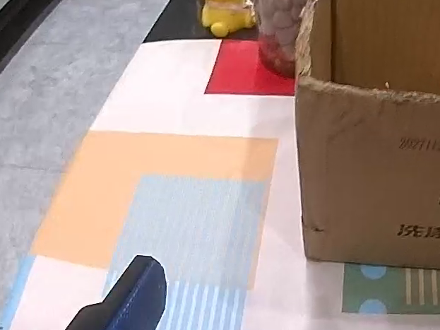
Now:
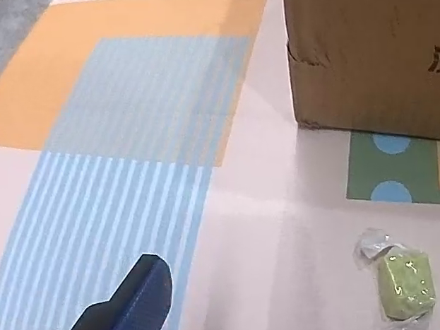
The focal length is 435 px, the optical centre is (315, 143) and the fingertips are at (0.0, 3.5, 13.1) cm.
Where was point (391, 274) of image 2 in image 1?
out of view
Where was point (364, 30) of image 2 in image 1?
[353, 216]
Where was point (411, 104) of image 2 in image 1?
[386, 249]
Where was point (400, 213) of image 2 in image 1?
[379, 321]
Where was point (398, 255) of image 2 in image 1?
out of view
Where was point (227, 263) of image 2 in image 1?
out of view
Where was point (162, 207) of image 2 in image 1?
[210, 320]
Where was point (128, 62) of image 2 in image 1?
[170, 199]
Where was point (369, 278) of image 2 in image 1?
out of view
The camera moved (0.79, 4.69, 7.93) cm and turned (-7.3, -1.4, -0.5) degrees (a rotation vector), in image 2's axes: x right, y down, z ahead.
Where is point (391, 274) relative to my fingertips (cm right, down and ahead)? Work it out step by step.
In image 1: out of view, so can't triangulate
Depth ≈ 14.8 cm
Right of the camera ≈ 2.7 cm
Down from the camera ≈ 4.6 cm
From the fingertips = (right, down, depth) − fingertips = (2.7, 4.6, 14.8) − (0.0, 3.5, 13.1) = (2.7, 1.1, 1.7) cm
Between the fingers? maybe
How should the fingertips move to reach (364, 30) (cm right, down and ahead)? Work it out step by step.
In image 1: (353, 216)
Lens distortion: small
Without the rotation = (353, 216) rotated by (7.3, 1.4, 0.5) degrees = (363, 160)
Shift in y = 160 − 30 = 130 px
Pixels from centre = 160 − 143 = 17 px
Depth = (focal length × move down − pixels from centre × move ahead) ÷ shift = (435 × 4.69 − 17 × 7.93) ÷ 130 = (2040.15 − 134.81) ÷ 130 = 1905.34 ÷ 130 = 14.7 cm
Right of the camera = (x − centre x) × depth ÷ focal length = (364 − 315) × 14.7 ÷ 435 = 1.7 cm
Down from the camera = (y − centre y) × depth ÷ focal length = (30 − 143) × 14.7 ÷ 435 = -3.8 cm
From the fingertips = (right, down, depth) − fingertips = (1.7, -3.8, 14.7) − (0.0, 3.5, 13.1) = (1.7, -7.3, 1.6) cm
Between the fingers? no
